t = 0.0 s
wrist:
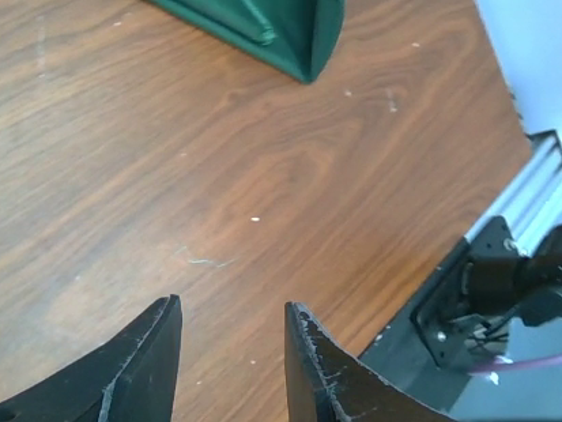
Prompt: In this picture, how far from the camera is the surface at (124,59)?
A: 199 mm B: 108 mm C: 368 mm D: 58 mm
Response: C

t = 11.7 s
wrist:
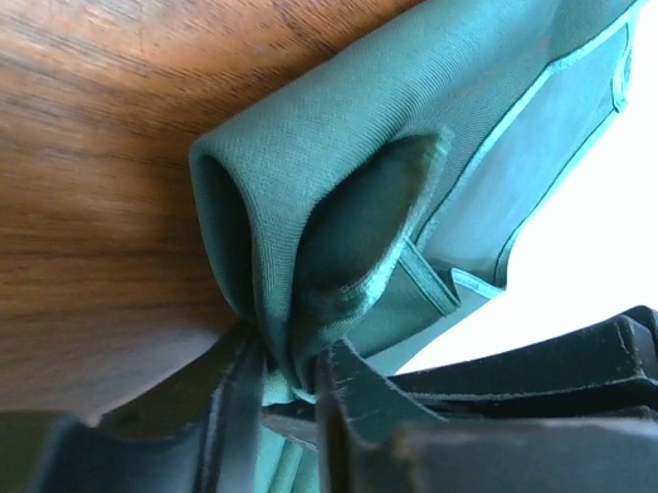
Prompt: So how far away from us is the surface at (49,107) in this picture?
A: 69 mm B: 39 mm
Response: A

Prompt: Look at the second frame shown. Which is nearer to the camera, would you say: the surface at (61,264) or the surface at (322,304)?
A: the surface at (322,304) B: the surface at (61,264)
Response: B

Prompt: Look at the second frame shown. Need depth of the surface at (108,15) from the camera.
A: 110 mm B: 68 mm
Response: B

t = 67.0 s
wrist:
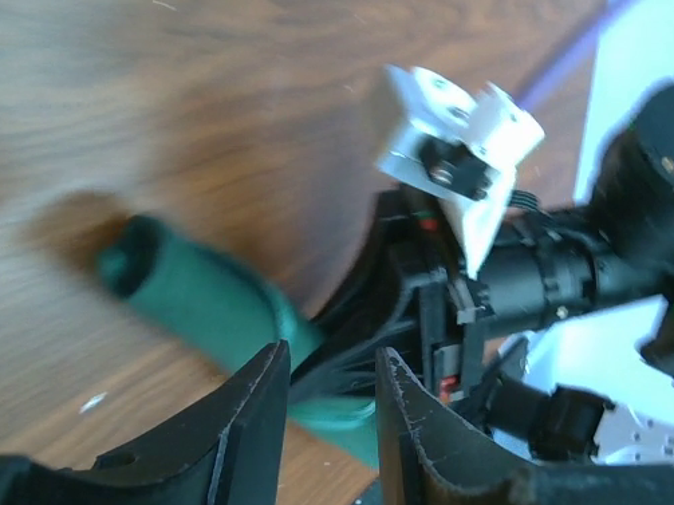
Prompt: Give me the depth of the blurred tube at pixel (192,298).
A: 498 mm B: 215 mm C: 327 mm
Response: B

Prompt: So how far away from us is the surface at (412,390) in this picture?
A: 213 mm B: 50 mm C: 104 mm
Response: C

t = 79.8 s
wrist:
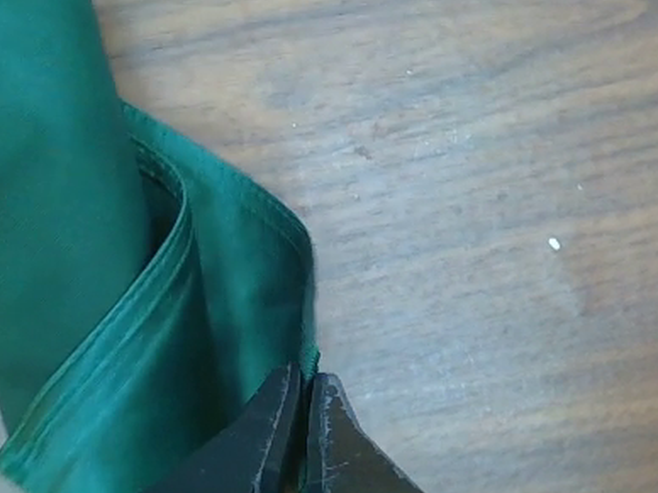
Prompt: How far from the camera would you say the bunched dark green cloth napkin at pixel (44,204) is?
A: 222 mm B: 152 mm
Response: B

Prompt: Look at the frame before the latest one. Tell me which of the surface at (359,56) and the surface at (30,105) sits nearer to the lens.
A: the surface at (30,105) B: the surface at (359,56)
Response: A

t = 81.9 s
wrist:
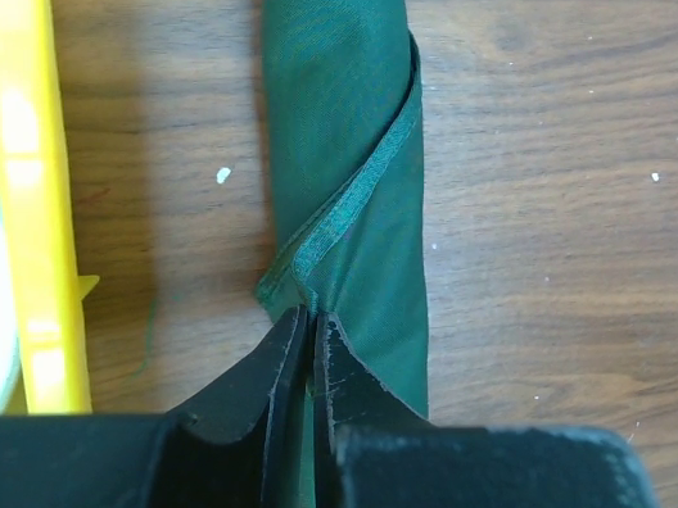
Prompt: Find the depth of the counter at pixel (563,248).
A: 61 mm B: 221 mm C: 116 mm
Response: B

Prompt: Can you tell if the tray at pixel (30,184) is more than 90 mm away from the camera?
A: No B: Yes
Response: B

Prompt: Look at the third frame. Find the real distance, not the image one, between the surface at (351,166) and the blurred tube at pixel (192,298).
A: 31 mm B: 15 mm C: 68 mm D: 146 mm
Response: D

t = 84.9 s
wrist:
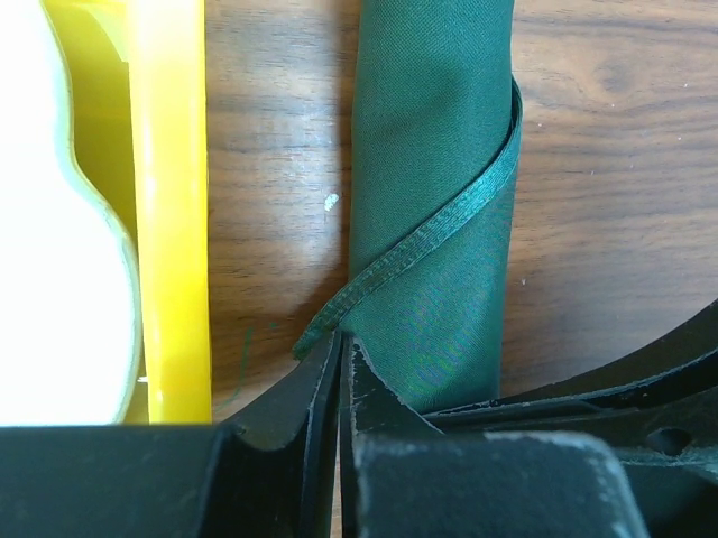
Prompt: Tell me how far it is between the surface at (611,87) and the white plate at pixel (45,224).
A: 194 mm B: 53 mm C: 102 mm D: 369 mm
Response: A

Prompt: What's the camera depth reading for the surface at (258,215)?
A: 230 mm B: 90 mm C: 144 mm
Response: C

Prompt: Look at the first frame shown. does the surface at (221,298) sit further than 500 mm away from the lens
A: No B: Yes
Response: A

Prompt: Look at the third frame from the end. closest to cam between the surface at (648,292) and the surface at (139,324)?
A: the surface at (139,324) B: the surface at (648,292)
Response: A

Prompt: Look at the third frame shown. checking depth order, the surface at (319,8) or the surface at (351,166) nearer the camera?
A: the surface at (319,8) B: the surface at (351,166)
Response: A

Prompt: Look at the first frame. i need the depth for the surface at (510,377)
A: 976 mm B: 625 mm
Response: B

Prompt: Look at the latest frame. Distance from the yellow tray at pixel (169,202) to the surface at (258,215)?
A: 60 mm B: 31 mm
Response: A

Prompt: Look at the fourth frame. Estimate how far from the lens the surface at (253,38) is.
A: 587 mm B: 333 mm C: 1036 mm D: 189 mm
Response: D

